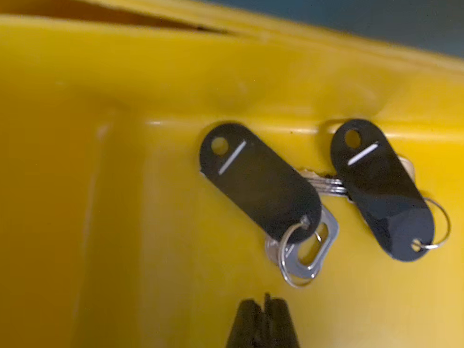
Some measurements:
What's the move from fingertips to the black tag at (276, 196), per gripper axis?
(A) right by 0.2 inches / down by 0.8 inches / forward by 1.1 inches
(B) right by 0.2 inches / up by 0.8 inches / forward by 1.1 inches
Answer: B
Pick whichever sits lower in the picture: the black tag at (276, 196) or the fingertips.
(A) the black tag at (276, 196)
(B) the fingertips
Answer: B
